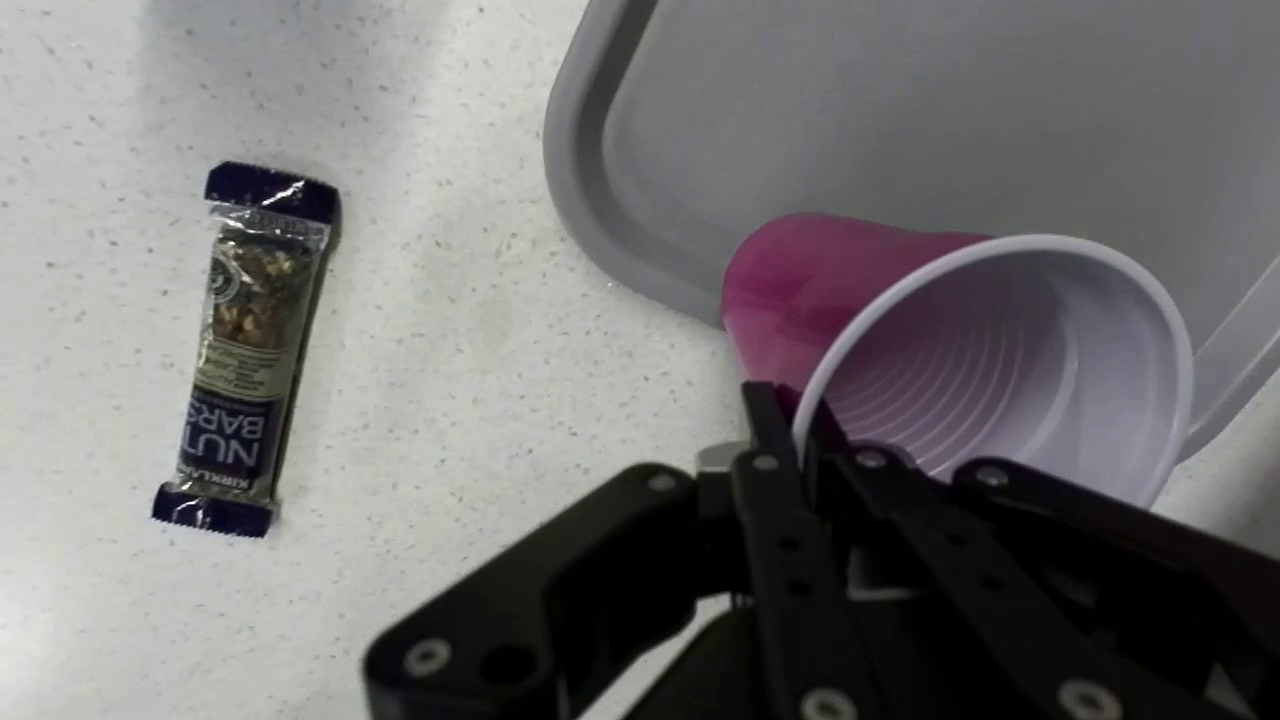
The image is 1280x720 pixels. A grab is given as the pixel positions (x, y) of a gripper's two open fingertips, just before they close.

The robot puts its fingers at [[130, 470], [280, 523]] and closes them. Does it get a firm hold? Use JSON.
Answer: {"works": false, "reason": "off_balance"}

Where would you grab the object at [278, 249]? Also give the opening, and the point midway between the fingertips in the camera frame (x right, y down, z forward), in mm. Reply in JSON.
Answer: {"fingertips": [[184, 339], [322, 380]], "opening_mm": 56, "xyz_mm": [-161, 4, 300]}

